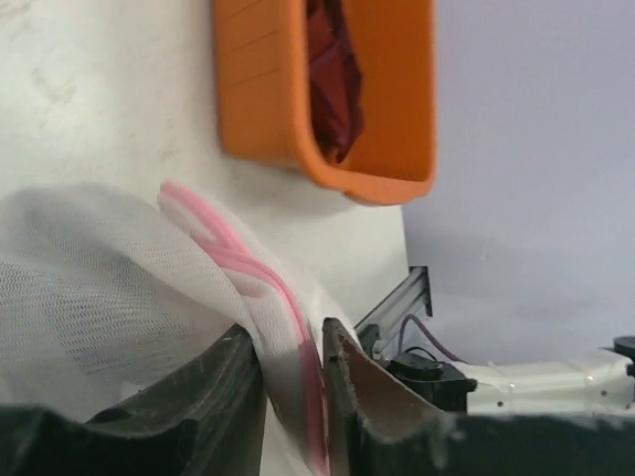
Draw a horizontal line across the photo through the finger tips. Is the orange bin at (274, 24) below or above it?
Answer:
Above.
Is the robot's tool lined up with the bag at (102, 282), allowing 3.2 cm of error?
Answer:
No.
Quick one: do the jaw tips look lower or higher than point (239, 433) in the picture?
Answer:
Higher.
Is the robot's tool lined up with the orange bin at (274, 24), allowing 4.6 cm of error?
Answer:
Yes.
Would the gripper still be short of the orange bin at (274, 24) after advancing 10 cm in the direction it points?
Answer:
Yes.
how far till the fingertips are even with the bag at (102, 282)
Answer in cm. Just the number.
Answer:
1.0
